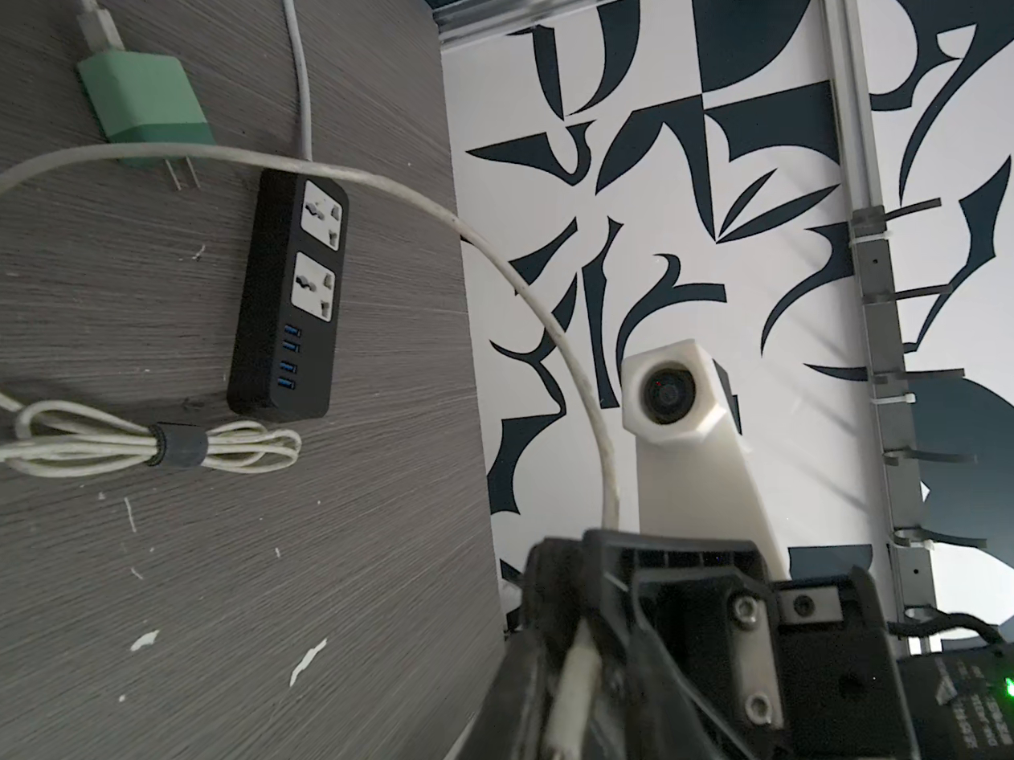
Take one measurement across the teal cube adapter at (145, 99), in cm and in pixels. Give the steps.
Real size ≈ 4.1 cm
Edges: (145, 141), (147, 53)
Size in the image = √((147 - 145)² + (141 - 53)²) = 88 px
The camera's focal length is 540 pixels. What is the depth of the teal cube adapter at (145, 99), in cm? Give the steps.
Depth = focal length · real size / size in the image = 540 · 4.1 / 88 = 25.2 cm
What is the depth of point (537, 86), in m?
0.681
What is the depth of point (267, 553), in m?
0.334
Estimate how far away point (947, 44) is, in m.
0.538
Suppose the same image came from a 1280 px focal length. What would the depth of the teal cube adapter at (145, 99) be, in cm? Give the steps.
Depth = focal length · real size / size in the image = 1280 · 4.1 / 88 = 59.6 cm
